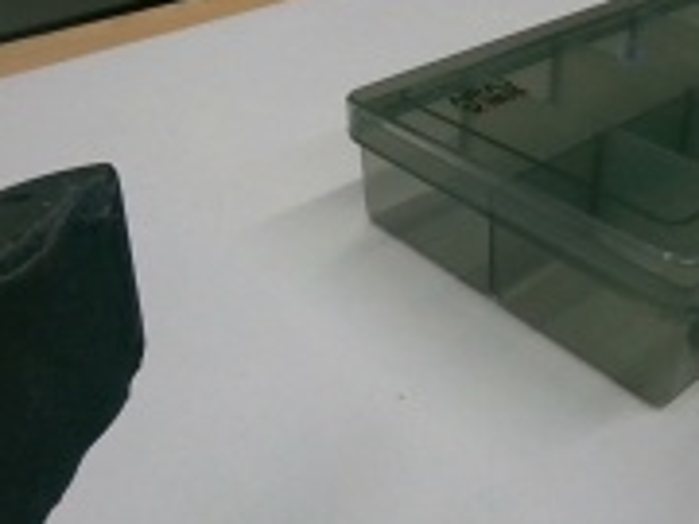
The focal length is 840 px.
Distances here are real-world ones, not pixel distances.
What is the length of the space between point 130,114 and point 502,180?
20.4 centimetres

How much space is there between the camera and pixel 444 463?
7.93 inches

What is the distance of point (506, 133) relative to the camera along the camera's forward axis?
24.6 centimetres

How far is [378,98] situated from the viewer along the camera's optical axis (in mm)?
270

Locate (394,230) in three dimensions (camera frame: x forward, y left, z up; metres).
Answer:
(0.279, -0.016, 0.010)

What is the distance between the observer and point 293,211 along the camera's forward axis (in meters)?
0.299

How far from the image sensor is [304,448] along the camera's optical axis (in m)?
0.210

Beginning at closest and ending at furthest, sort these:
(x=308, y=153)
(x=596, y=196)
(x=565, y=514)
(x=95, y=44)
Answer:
(x=565, y=514)
(x=596, y=196)
(x=308, y=153)
(x=95, y=44)

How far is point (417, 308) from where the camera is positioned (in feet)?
0.823

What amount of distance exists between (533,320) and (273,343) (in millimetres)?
74

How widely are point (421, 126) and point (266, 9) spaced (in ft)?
0.834

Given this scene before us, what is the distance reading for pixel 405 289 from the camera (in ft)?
0.847

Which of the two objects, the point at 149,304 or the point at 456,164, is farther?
the point at 149,304

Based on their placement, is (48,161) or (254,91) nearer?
(48,161)

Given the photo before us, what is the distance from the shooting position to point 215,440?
215mm

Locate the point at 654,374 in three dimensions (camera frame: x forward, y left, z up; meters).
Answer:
(0.205, -0.077, -0.029)

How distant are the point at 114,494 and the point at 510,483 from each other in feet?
0.299

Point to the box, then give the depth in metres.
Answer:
(673, 164), 0.224 metres
